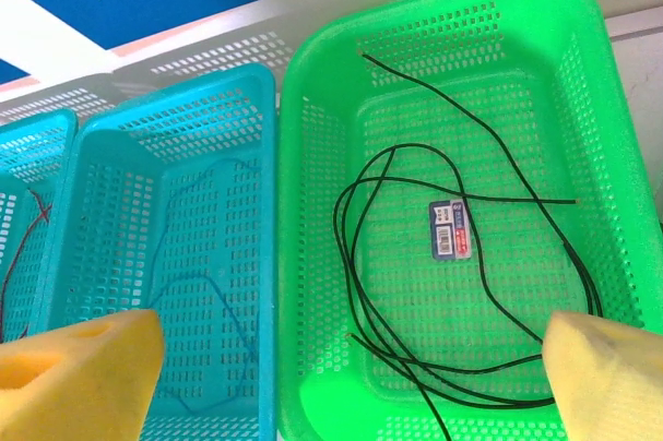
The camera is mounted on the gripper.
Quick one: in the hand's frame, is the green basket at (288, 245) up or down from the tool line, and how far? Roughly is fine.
The gripper should go 13 cm down.
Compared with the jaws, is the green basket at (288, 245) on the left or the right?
My answer: left.
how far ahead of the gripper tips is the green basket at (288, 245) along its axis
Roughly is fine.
Roughly 22 cm ahead of the tips.
